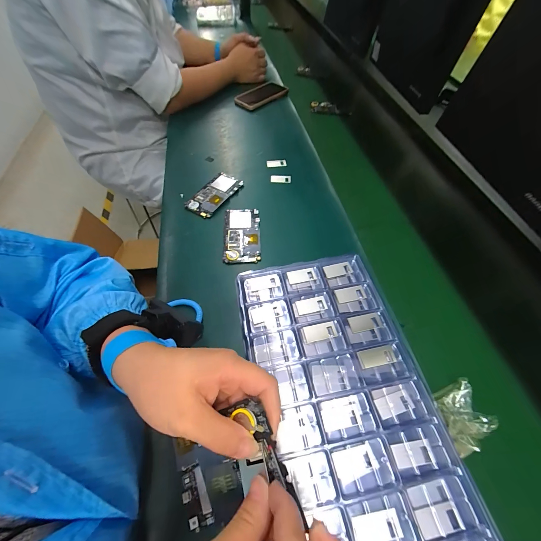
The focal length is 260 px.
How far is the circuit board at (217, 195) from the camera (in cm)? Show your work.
Edge pixels: (194, 213), (233, 176)
Physical span ~ 10.8 cm
Apparent span = sqrt((233 - 194)**2 + (213 - 176)**2) = 54 px
Depth = focal length * physical span / apparent span = 260 * 10.8 / 54 = 52.0 cm
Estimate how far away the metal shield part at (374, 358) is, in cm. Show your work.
Edge pixels: (359, 361), (394, 353)
Physical span ~ 4.7 cm
Apparent span = sqrt((394 - 359)**2 + (361 - 353)**2) = 36 px
Depth = focal length * physical span / apparent span = 260 * 4.7 / 36 = 33.9 cm
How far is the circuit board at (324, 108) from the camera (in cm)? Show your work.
Edge pixels: (310, 107), (339, 110)
Physical span ~ 8.4 cm
Apparent span = sqrt((339 - 310)**2 + (110 - 107)**2) = 29 px
Depth = focal length * physical span / apparent span = 260 * 8.4 / 29 = 75.3 cm
